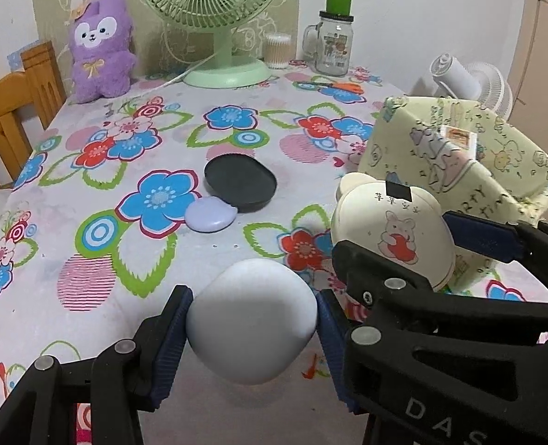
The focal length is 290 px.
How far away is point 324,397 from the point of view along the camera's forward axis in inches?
5.82

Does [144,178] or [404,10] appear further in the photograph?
[404,10]

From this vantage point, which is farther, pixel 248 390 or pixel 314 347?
pixel 314 347

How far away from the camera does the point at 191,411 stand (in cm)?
13.6

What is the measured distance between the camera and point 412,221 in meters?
0.143

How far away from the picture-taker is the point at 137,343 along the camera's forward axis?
0.072 m

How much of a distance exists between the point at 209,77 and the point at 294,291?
0.464 m

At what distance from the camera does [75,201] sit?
0.805 ft

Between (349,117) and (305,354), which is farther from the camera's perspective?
(349,117)

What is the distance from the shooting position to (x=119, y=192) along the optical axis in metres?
0.259

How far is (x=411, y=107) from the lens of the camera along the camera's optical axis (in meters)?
0.228

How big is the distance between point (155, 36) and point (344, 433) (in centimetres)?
68.9

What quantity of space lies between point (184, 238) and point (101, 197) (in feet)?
0.372

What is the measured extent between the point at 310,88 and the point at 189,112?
0.226 meters

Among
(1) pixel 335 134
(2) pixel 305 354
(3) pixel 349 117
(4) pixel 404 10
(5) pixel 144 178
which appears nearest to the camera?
(2) pixel 305 354

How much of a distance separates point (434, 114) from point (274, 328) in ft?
0.886

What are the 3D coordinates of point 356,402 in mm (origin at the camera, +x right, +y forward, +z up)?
(21, 59, -44)

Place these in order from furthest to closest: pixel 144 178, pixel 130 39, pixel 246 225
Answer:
pixel 130 39, pixel 144 178, pixel 246 225

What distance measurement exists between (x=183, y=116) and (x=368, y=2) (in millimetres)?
598

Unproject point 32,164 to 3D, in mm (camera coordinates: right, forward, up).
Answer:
(-339, 290, 83)

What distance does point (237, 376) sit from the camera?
0.296 feet

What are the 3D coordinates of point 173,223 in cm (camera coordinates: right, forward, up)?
(-8.6, 23.5, -0.1)

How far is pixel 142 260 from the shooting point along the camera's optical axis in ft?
0.679
